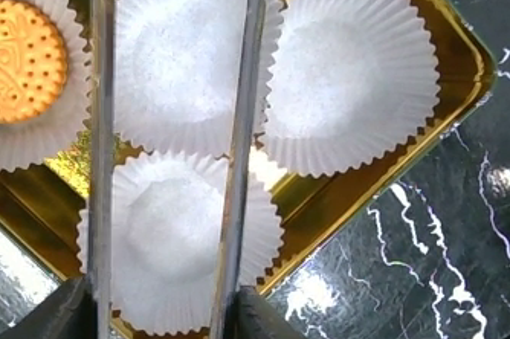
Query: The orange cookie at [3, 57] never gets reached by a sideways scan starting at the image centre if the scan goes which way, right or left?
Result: right
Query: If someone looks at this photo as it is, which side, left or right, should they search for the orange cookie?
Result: left
